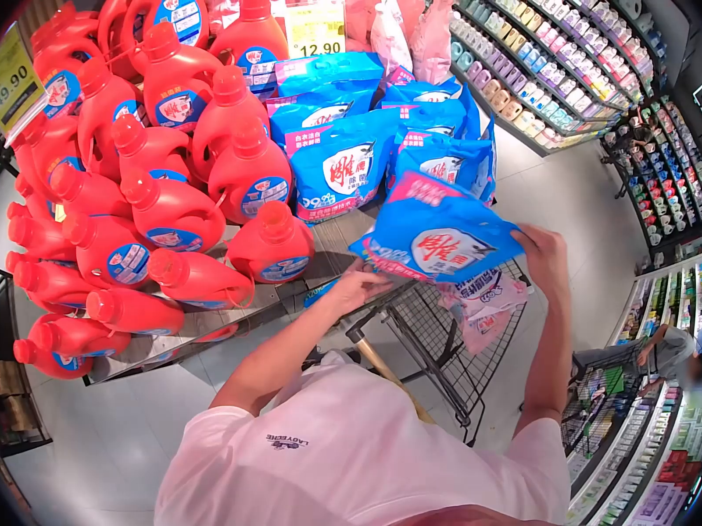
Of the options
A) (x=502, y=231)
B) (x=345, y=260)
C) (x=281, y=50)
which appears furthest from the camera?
(x=345, y=260)

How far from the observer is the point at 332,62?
49.5 centimetres

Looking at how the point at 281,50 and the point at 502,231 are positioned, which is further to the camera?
the point at 281,50

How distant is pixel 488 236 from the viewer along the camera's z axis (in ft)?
1.307

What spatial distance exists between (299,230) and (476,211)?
0.296m

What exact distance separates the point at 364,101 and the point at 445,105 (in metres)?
0.233

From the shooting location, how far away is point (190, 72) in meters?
0.331

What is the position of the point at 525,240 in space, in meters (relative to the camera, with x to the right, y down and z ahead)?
(0.266, -0.033, 0.349)

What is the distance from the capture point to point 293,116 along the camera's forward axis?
527mm

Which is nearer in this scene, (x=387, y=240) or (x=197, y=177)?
(x=387, y=240)

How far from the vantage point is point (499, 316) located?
107.1 cm

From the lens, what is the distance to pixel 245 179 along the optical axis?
0.453m

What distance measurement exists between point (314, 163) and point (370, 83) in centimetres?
26.6

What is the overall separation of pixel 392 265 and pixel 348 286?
100 millimetres

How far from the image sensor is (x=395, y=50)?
50.3cm

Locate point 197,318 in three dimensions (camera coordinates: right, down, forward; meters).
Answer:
(-0.396, 0.143, 0.608)

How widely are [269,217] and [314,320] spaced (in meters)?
0.195

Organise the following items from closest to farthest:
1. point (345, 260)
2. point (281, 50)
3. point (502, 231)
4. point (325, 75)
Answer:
point (502, 231) → point (281, 50) → point (325, 75) → point (345, 260)

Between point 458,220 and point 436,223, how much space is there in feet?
0.116

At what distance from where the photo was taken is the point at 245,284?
56.1cm

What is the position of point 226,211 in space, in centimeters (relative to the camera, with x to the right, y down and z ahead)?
(-29.2, -12.0, 58.0)

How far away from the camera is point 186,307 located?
0.590 metres

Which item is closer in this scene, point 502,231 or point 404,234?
point 502,231
